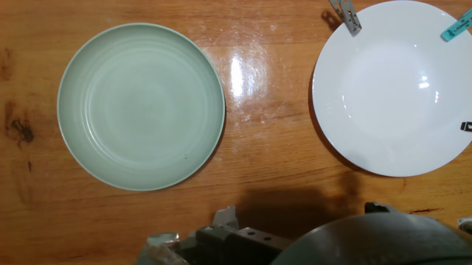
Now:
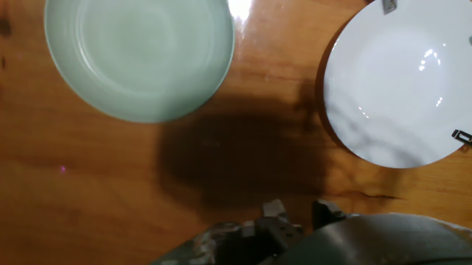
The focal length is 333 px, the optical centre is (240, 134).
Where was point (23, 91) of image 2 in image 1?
[48, 188]
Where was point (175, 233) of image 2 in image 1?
out of view
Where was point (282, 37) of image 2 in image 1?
[270, 81]
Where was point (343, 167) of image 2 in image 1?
[366, 189]
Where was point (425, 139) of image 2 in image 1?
[438, 140]
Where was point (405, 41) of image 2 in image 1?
[383, 55]
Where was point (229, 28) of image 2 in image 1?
[220, 84]
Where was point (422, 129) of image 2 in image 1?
[431, 132]
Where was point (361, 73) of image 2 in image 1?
[351, 94]
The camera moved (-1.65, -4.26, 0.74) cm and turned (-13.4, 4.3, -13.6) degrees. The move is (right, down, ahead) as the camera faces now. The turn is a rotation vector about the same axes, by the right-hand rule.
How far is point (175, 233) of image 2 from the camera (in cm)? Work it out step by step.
Same point in image 1: out of view, so can't triangulate
Estimated depth ~ 45.7 cm
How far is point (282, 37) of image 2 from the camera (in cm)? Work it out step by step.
Same point in image 1: (270, 81)
Lens distortion: small
With the camera's turn undone = (270, 81) rotated by (13.4, -4.3, 13.6) degrees = (268, 4)
Disparity in y = 4 - 37 = -33 px
Pixels from centre = 4 - 134 = -130 px
Depth = (focal length * move down - pixels from centre * move ahead) / disparity = (333 * (-4.26) - (-130) * 0.74) / (-33) = (-1418.58 - (-96.2)) / (-33) = -1322.38 / (-33) = 40.1 cm
